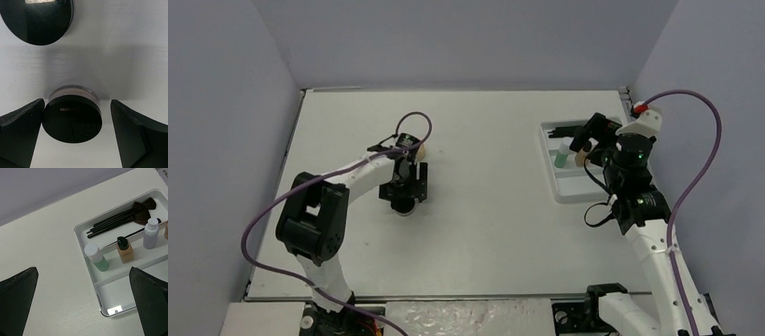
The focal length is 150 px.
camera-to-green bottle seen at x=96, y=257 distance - 13 in
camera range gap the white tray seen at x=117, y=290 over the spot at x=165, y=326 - 12 in
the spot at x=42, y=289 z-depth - 18 in
